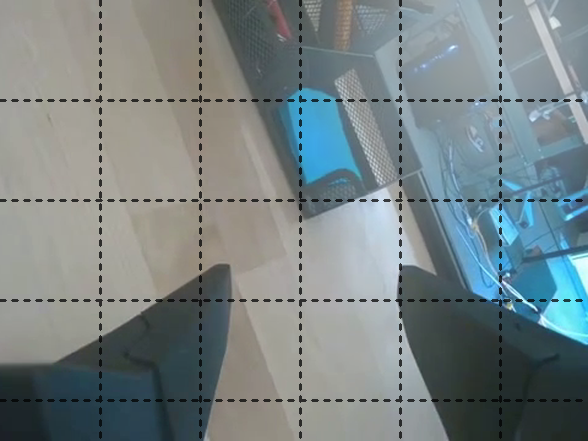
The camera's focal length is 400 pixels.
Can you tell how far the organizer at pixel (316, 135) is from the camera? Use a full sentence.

The distance from the camera to the organizer at pixel (316, 135) is 12.1 inches.

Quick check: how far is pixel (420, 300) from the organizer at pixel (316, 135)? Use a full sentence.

distance from pixel (420, 300) to the organizer at pixel (316, 135) is roughly 9.0 inches

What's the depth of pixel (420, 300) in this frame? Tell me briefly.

The camera depth at pixel (420, 300) is 3.7 inches.

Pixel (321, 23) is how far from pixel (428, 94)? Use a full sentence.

Pixel (321, 23) lies at a distance from pixel (428, 94) of about 116.9 inches.

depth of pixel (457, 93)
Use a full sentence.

Seen from the camera, pixel (457, 93) lies at a depth of 112.9 inches.

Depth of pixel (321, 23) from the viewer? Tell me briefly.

Pixel (321, 23) lies at roughly 12.3 inches from the camera.

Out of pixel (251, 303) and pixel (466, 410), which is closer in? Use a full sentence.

Of pixel (251, 303) and pixel (466, 410), the shallower in depth is pixel (466, 410).

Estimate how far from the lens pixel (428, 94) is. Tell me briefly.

Pixel (428, 94) has a depth from the camera of 118.1 inches.

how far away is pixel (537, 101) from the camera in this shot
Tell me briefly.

Pixel (537, 101) sits 102.1 inches from the camera.

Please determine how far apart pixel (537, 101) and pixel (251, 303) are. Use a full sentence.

In the real scene, pixel (537, 101) and pixel (251, 303) are separated by 116.9 inches, point to point.

